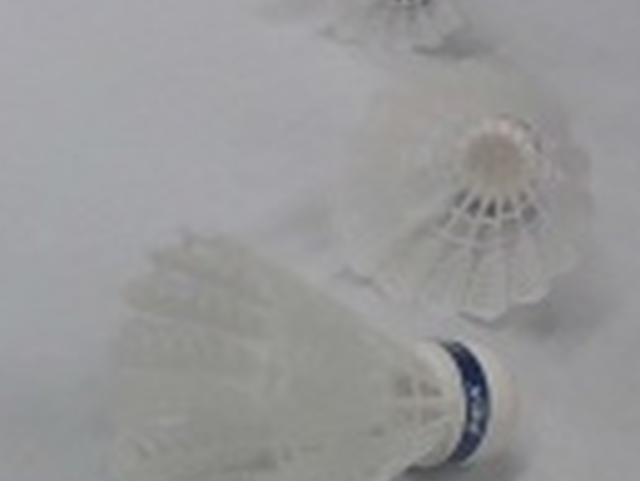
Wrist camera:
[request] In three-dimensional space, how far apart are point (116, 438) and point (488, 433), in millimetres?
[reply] 76 millimetres
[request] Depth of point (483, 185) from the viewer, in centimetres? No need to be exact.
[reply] 29 centimetres
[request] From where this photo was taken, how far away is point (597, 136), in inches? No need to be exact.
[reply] 15 inches
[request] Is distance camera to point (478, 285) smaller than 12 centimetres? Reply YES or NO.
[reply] NO
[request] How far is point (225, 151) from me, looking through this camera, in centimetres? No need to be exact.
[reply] 34 centimetres
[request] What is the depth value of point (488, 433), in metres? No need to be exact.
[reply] 0.22 metres
